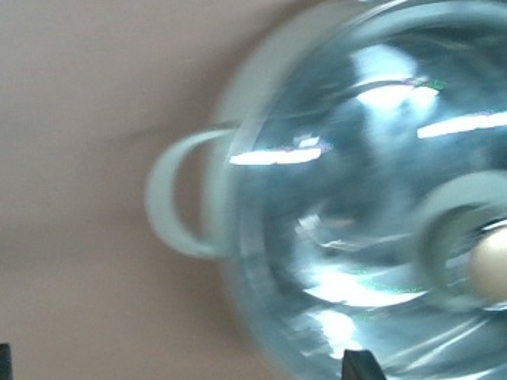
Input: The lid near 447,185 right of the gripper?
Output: yes
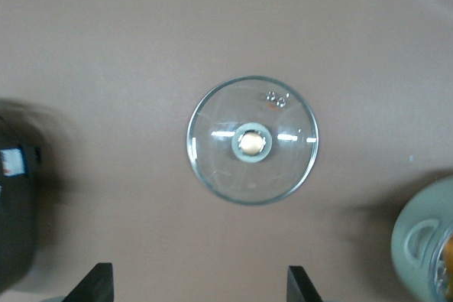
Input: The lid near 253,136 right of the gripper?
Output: yes
